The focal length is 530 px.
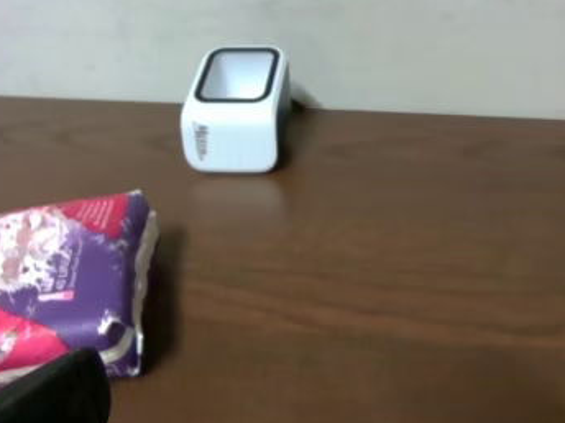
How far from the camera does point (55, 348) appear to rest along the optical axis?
0.28 metres

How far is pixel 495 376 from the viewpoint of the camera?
282 millimetres

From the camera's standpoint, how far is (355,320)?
0.33m

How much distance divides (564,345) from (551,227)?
0.402ft

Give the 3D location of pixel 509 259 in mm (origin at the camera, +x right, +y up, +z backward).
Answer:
(162, -35, -361)

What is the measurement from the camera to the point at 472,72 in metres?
0.54

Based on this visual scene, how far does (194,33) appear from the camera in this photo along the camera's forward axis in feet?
1.99

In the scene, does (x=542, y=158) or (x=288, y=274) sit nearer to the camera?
(x=288, y=274)

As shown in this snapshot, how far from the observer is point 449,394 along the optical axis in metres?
0.28

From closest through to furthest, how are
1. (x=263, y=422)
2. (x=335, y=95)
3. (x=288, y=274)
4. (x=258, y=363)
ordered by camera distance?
(x=263, y=422) → (x=258, y=363) → (x=288, y=274) → (x=335, y=95)

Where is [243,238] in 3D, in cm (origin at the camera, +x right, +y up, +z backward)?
(-2.8, -2.1, -41.9)

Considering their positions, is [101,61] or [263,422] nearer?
[263,422]

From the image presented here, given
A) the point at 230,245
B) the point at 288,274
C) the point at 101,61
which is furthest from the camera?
the point at 101,61

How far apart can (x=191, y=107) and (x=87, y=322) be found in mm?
244

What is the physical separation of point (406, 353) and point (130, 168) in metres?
0.34

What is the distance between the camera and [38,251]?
12.69 inches

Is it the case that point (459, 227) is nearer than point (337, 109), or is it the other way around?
point (459, 227)

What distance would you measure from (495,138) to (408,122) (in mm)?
96

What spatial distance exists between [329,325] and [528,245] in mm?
164

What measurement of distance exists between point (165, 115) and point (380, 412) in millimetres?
462

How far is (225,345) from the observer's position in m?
0.33

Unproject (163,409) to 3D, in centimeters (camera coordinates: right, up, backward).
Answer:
(-6.1, -10.5, -29.7)

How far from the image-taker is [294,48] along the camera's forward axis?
1.911 feet
